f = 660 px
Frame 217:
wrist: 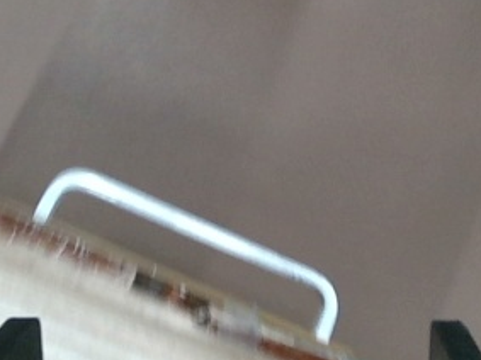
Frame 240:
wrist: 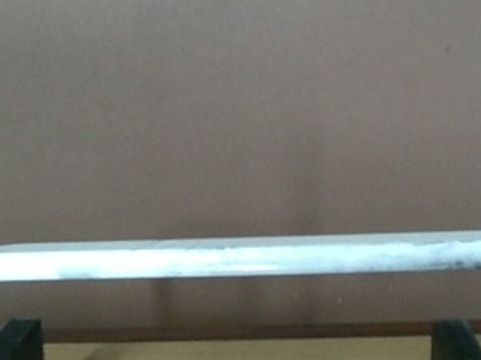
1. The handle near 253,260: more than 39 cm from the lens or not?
nope
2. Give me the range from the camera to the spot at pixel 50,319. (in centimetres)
about 33.3 cm
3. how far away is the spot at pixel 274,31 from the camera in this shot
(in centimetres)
about 29.2 cm
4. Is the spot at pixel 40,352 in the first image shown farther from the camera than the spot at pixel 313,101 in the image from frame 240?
nope
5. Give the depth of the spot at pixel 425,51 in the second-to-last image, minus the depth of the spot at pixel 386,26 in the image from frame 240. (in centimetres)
23.6 cm
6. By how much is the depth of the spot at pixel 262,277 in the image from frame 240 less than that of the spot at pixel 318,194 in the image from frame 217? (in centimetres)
19.0 cm
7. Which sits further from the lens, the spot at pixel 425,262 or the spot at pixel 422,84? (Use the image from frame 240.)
the spot at pixel 422,84
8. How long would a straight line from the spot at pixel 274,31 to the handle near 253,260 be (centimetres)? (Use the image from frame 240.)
about 14.5 cm
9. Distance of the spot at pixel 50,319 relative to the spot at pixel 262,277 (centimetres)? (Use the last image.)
about 10.6 cm
